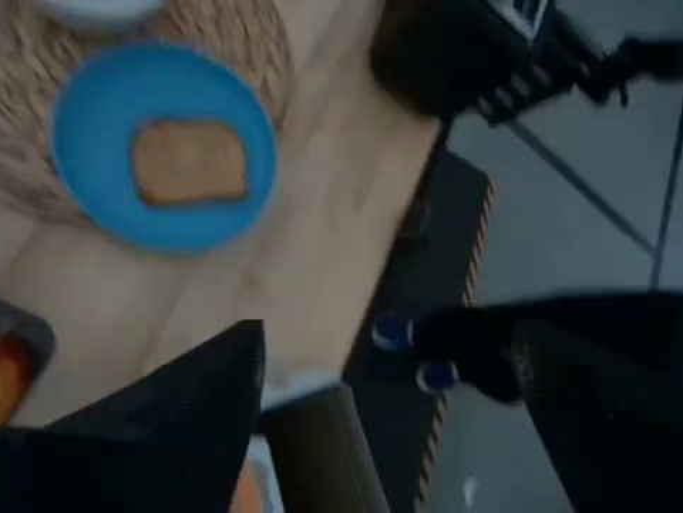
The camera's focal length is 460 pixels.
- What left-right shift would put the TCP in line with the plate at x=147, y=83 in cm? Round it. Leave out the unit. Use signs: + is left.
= +21
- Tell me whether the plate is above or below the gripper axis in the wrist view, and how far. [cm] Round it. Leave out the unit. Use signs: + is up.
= +7
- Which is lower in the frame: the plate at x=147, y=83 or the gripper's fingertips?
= the gripper's fingertips
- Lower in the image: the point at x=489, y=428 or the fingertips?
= the point at x=489, y=428
